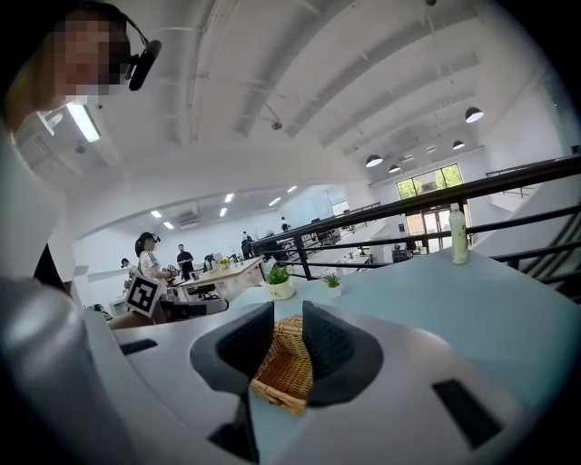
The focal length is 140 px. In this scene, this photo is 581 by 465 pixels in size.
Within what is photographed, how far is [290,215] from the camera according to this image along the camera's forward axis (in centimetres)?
584.1

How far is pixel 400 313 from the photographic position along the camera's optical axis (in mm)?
276

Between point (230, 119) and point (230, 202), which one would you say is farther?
point (230, 202)

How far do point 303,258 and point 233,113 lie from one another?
9.868ft

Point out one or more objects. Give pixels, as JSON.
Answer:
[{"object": "box", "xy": [283, 372]}]

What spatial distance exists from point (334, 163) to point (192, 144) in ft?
14.633

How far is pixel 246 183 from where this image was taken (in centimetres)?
274.3

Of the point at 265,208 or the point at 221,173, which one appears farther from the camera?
the point at 265,208

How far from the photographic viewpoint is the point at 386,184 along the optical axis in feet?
16.823

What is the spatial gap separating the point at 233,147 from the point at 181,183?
1412 millimetres

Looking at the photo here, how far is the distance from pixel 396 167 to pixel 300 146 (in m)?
4.068

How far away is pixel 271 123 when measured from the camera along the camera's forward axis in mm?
2696

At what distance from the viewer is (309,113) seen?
8.925 feet

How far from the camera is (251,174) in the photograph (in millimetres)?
2825

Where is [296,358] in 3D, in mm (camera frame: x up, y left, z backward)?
(-282, -15, -254)

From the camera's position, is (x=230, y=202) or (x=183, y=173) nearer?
(x=183, y=173)

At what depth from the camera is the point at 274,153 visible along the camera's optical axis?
127.97 inches

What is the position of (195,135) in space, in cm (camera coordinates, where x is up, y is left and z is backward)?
(194.2, 183.4, -200.6)
